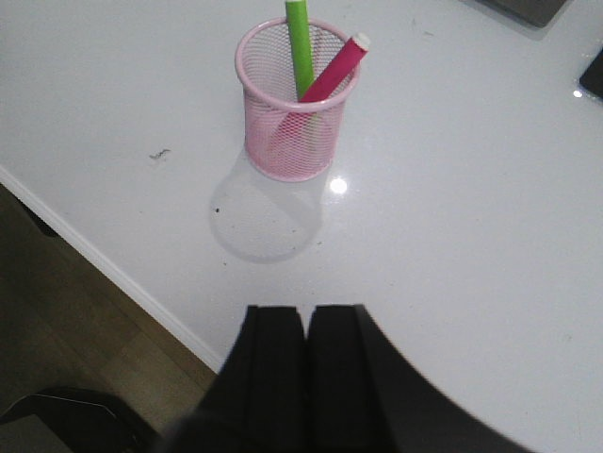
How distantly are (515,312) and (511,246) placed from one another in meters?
0.057

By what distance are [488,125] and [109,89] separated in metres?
0.360

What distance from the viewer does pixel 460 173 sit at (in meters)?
0.420

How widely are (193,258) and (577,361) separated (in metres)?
0.298

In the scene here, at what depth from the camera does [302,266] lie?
1.198 ft

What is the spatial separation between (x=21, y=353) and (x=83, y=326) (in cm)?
13.3

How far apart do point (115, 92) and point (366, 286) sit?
288 mm

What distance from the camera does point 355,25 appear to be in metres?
0.501

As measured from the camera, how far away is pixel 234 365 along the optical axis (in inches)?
3.52

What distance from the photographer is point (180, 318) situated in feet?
1.111

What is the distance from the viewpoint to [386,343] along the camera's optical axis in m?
0.095

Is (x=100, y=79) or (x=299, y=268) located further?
(x=100, y=79)

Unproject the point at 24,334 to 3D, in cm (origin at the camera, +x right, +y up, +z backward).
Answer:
(-60.7, -26.3, -103.5)

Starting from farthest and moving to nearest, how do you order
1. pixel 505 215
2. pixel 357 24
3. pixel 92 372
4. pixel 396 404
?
pixel 92 372, pixel 357 24, pixel 505 215, pixel 396 404

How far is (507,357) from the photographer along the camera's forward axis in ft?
1.128

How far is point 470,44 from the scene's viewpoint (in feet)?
1.643

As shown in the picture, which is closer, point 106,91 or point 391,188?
point 391,188

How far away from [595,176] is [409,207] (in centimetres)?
18.3

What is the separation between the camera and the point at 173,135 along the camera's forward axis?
415 millimetres

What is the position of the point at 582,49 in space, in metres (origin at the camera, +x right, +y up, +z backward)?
(0.311, 0.181, -0.511)

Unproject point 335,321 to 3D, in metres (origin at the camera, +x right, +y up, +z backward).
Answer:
(0.009, -0.024, -0.106)

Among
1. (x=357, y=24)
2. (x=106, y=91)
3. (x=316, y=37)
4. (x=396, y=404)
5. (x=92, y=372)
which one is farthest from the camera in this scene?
(x=92, y=372)

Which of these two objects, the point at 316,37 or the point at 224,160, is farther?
the point at 224,160
